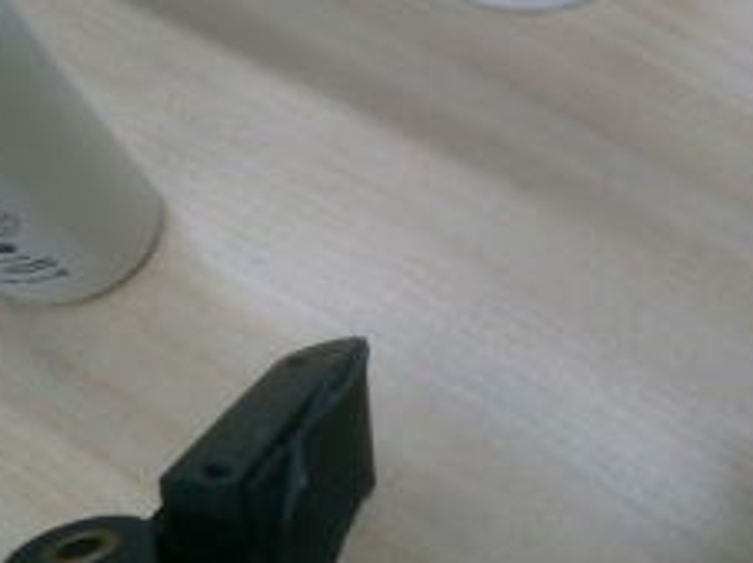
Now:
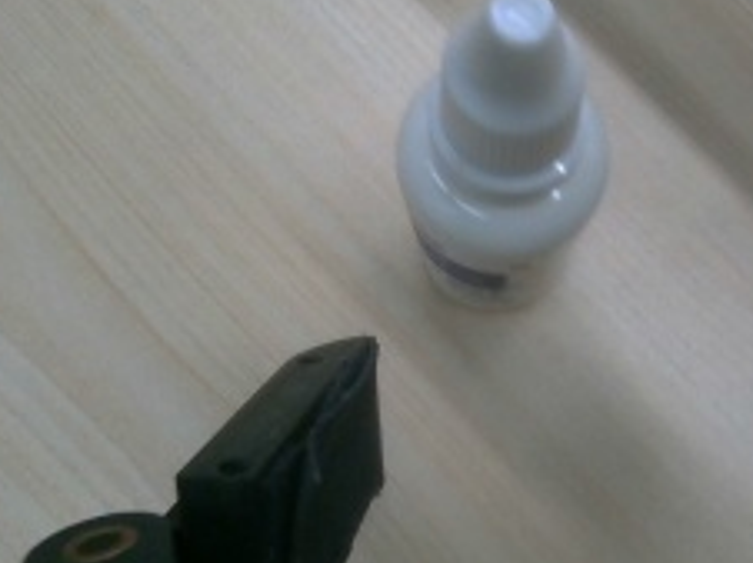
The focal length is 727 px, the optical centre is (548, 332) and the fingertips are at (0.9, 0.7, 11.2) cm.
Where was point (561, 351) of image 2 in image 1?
[172, 324]
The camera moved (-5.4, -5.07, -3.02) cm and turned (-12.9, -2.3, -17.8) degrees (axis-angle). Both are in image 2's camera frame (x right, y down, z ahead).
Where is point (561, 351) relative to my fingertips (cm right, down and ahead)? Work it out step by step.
Same point in image 1: (172, 324)
Lens distortion: small
Without the rotation = (172, 324) rotated by (12.9, 2.3, 17.8) degrees = (238, 46)
Parallax in x = 238 - 561 = -323 px
Pixels from centre = 238 - 548 = -310 px
Depth = (focal length * move right - pixels from centre * move ahead) / parallax = (727 * (-5.4) - (-310) * (-3.02)) / (-323) = (-3925.8 - 936.2) / (-323) = -4862 / (-323) = 15.1 cm
Right of the camera = (x - centre x) * depth / focal length = (561 - 548) * 15.1 / 727 = 0.3 cm
Down from the camera = (y - centre y) * depth / focal length = (351 - 332) * 15.1 / 727 = 0.4 cm
From the fingertips = (right, down, depth) - fingertips = (0.3, 0.4, 15.1) - (0.9, 0.7, 11.2) = (-0.6, -0.3, 3.9) cm
Between the fingers? no
